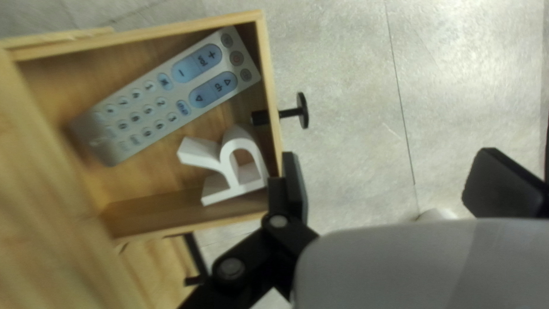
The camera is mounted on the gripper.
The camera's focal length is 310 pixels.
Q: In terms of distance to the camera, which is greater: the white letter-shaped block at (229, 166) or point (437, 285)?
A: The white letter-shaped block at (229, 166).
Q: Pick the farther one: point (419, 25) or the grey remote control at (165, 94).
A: Point (419, 25).
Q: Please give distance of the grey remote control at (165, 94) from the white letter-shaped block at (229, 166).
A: 74 millimeters.
